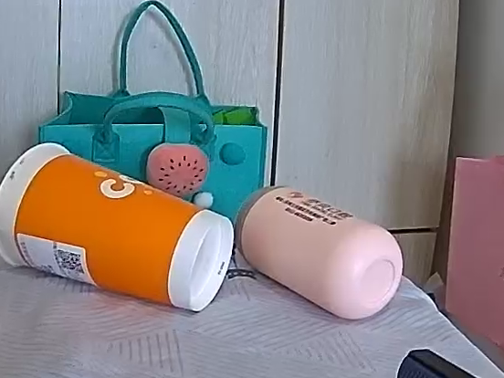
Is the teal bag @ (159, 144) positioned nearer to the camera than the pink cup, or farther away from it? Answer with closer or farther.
farther
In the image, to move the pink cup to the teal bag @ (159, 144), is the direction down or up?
up
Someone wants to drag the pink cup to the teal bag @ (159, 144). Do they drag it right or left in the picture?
left
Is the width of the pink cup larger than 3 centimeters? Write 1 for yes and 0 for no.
1
